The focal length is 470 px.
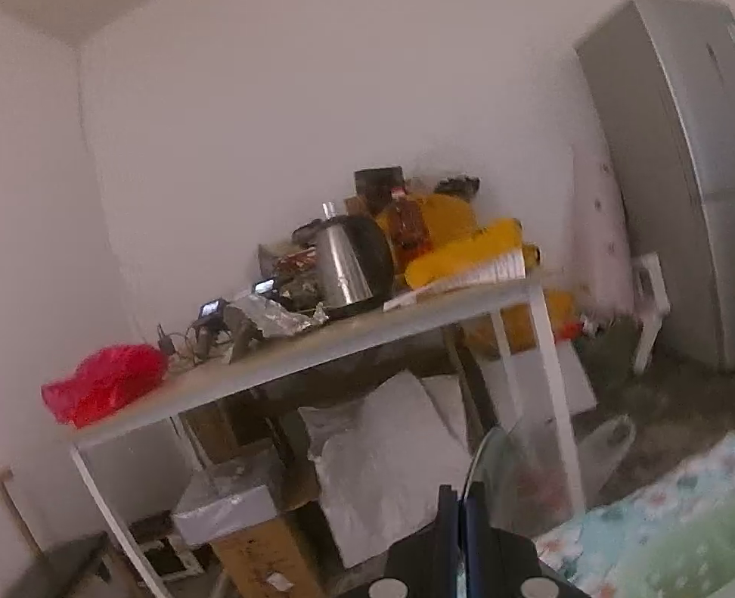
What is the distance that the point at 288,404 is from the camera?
1860 millimetres

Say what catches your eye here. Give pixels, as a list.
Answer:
- clear plastic spoon [496, 466]

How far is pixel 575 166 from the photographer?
78.35 inches

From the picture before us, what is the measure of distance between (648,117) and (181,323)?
2.286 meters

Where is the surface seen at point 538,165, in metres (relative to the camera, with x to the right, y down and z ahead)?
(0.760, -0.646, 2.002)

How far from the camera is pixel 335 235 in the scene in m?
0.991

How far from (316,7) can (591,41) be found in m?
1.310

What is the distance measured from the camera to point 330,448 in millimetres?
1202

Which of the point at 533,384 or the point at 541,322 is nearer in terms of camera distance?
the point at 541,322

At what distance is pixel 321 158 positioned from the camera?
2054 millimetres

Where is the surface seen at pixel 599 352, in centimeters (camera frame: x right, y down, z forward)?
(91.7, 19.1, 168.0)

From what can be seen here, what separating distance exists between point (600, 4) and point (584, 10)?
0.119m

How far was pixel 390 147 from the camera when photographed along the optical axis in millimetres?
2026

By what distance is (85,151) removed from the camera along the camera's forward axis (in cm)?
212.1

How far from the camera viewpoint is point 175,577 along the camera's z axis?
1386 mm

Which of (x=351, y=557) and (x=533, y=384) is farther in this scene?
(x=533, y=384)

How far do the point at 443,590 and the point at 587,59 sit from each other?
235.7 centimetres

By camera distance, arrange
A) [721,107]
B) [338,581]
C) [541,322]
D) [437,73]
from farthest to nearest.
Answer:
[437,73] > [721,107] > [338,581] > [541,322]
